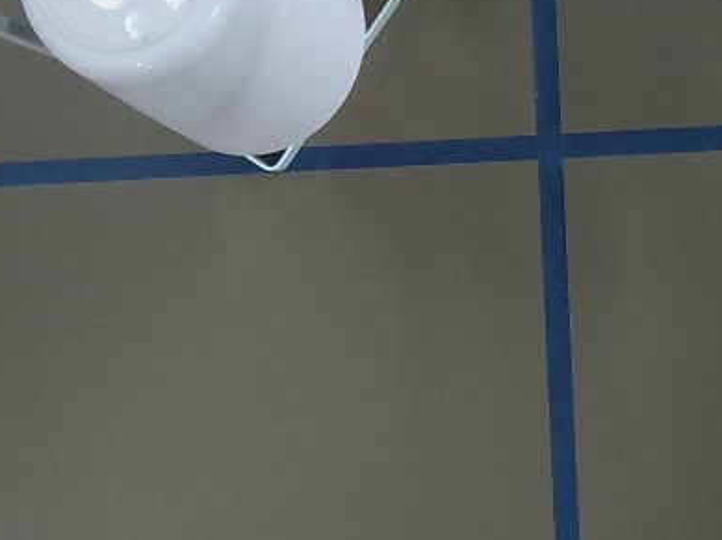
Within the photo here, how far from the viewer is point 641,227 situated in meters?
0.342

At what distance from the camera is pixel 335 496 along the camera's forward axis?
365 mm

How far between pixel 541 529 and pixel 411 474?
57 mm

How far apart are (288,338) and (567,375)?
0.377ft

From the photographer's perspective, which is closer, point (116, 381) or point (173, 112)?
point (173, 112)

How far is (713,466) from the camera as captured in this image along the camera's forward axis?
0.346 metres

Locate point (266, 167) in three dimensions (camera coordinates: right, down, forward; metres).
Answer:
(-0.039, -0.042, 0.352)

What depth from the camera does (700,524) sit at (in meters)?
0.349

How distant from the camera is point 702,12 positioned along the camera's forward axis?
1.090 ft

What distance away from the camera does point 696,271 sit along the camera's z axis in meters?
0.341

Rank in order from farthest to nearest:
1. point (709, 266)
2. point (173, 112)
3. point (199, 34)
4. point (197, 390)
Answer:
point (197, 390), point (709, 266), point (173, 112), point (199, 34)

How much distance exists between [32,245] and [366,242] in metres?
0.143

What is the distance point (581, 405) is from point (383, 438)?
0.269ft

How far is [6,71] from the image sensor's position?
1.204 ft

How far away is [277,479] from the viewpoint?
368 millimetres

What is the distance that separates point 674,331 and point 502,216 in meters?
0.083

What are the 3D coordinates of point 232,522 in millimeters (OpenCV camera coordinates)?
(-53, 105, 371)

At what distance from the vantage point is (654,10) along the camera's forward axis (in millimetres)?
334

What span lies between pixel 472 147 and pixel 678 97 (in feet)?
0.275

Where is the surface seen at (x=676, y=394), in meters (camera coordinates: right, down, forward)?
(0.126, 0.050, 0.346)

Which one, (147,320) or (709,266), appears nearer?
(709,266)

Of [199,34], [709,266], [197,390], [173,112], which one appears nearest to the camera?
[199,34]

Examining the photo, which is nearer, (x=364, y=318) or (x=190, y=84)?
(x=190, y=84)
